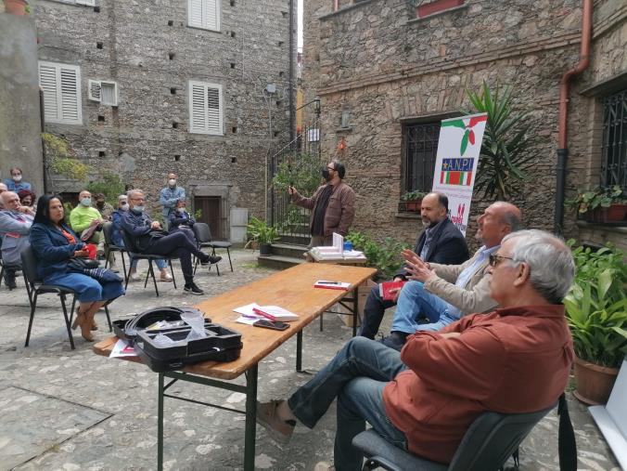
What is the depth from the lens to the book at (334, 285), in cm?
322.9
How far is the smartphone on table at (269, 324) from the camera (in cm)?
227.0
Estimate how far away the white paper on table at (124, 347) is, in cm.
192.1
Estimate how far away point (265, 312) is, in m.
2.457
